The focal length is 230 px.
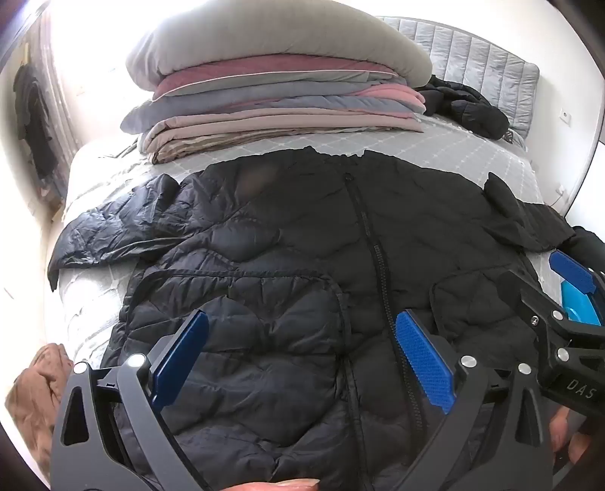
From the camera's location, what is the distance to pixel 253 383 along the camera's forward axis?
0.484ft

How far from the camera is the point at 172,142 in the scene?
0.47m

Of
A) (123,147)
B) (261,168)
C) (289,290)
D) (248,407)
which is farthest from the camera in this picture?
(123,147)

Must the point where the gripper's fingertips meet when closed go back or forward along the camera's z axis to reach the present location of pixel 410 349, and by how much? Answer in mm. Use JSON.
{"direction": "back", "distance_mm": 40}

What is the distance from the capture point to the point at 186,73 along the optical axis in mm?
390

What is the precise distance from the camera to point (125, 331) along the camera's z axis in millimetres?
178

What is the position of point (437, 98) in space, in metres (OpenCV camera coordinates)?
(0.694, -0.760, 0.850)

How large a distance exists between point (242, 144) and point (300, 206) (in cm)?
31.9

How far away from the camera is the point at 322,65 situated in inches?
18.29

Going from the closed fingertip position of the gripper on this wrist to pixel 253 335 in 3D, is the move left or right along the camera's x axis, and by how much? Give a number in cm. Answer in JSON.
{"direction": "left", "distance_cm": 4.0}

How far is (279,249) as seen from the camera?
0.26m

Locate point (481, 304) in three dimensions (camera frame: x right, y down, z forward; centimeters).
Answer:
(19.6, 6.1, 19.1)

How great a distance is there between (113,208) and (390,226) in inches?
17.38

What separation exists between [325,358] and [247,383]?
6.3 cm

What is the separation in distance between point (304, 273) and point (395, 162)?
0.34 m

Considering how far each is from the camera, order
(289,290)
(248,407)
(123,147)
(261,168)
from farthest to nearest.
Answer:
(123,147)
(261,168)
(289,290)
(248,407)

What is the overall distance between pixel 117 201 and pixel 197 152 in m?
0.25

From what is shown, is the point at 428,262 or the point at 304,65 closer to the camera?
the point at 428,262

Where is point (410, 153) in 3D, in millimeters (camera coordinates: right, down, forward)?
(272, -236, 500)

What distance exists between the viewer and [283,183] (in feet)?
1.14

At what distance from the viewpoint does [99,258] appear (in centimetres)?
23.9

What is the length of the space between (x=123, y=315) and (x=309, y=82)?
631 millimetres

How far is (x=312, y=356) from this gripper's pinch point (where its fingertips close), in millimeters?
66

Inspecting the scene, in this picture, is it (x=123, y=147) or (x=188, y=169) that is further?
(x=123, y=147)

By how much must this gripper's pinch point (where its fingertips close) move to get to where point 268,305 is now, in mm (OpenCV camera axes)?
(-29, 18, 81)

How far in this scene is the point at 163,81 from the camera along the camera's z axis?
0.39 meters
